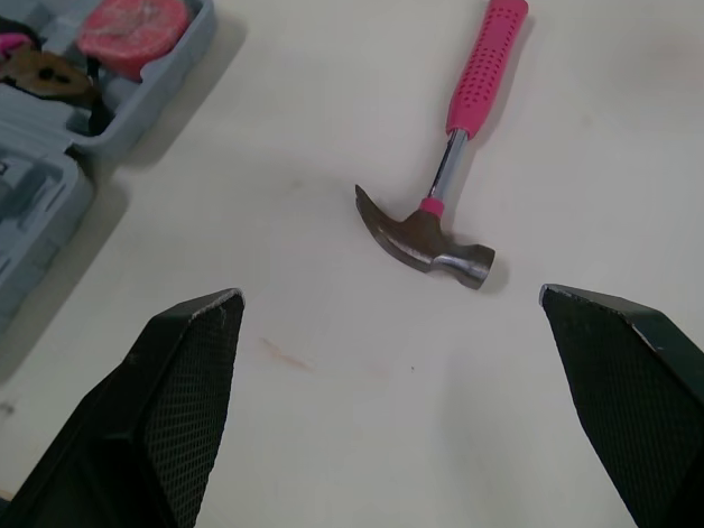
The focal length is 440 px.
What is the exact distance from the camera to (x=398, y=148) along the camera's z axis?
0.233 meters

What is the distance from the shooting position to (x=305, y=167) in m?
0.231

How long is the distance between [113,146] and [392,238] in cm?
15.1

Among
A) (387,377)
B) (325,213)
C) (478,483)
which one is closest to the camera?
(478,483)

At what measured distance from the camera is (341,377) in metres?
0.194

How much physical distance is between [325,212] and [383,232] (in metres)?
0.033

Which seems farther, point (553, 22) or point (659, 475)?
point (553, 22)

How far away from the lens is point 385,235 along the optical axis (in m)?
0.211

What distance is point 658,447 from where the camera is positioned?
64 mm

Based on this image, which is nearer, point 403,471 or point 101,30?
point 403,471

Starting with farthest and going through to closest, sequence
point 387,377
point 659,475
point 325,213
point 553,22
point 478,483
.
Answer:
1. point 553,22
2. point 325,213
3. point 387,377
4. point 478,483
5. point 659,475

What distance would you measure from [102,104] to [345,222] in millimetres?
151

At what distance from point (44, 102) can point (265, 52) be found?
0.123m

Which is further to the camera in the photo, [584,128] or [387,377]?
[584,128]

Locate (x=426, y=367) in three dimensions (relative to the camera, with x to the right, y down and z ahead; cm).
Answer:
(3.3, 4.5, 19.2)

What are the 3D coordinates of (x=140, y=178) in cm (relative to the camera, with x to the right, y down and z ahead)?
(-11.0, -4.5, 22.9)

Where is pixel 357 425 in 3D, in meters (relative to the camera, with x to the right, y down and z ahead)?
(0.002, 0.068, 0.186)

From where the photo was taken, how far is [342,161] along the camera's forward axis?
23.2 cm

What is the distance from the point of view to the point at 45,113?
231mm

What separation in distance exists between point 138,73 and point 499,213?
0.685ft

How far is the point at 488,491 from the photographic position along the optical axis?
0.163 m

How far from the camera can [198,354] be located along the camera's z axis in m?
0.074

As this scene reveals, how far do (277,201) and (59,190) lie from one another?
0.340ft
